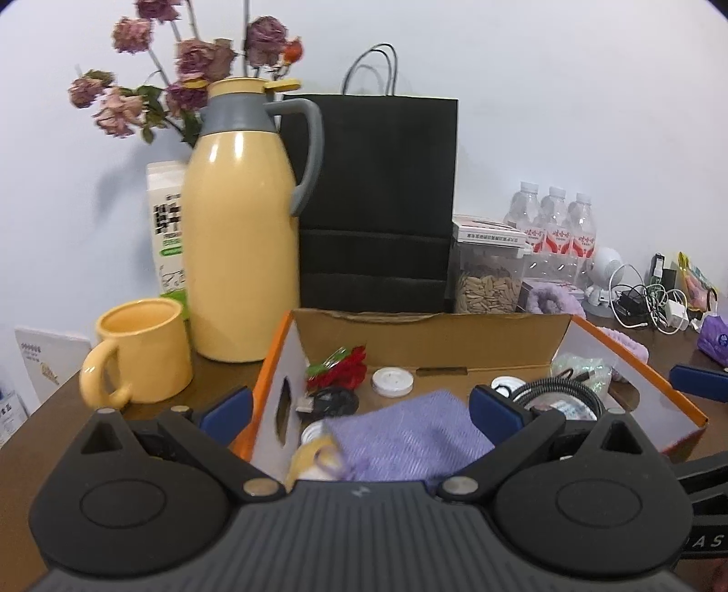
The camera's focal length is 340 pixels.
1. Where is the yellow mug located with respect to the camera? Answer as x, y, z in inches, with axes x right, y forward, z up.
(-7.8, 10.2, -1.6)
